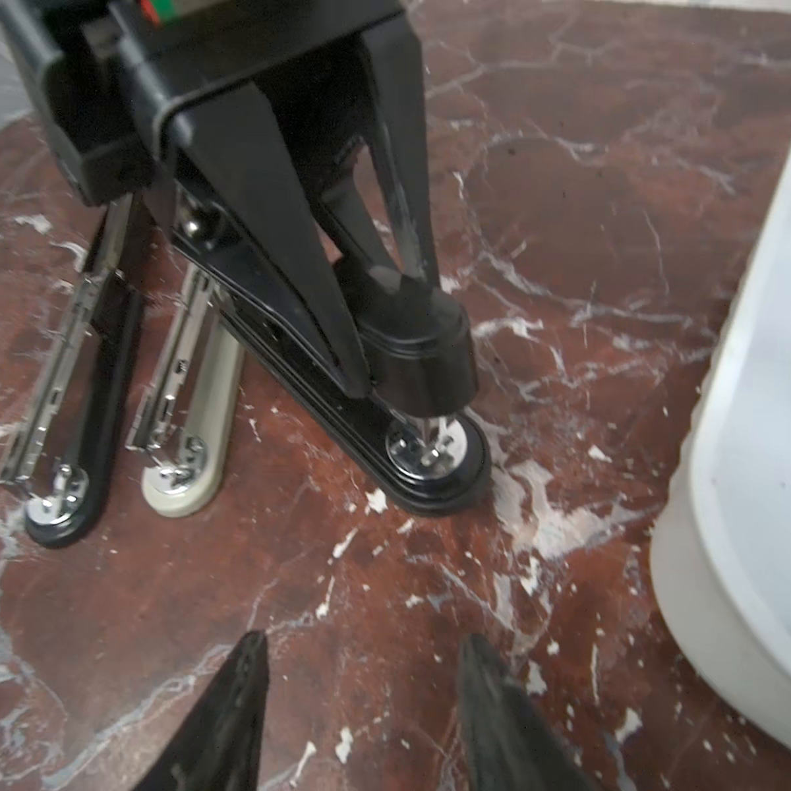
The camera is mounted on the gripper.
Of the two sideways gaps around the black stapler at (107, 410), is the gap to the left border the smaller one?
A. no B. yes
B
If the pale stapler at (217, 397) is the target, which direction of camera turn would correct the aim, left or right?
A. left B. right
A
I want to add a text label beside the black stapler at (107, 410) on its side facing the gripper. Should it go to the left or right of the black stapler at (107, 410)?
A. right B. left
A
